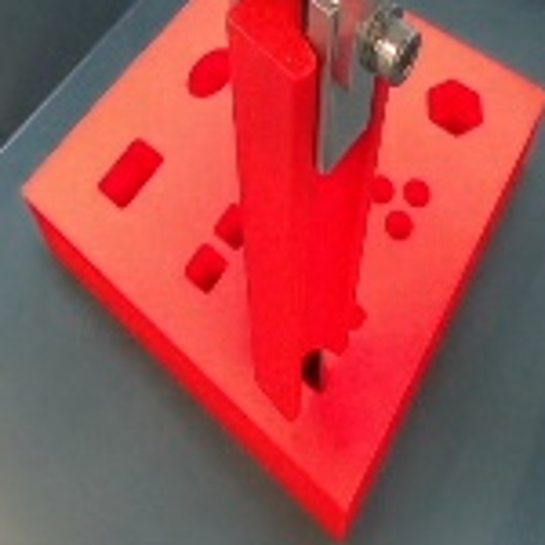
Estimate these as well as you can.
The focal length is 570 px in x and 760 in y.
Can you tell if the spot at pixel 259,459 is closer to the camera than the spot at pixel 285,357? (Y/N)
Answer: N.
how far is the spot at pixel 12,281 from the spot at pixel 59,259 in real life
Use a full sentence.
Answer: In the real scene, the spot at pixel 59,259 and the spot at pixel 12,281 are separated by 3.3 cm, point to point.
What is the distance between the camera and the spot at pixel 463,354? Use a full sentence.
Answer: Looking through the camera, the spot at pixel 463,354 is about 32.9 cm away.
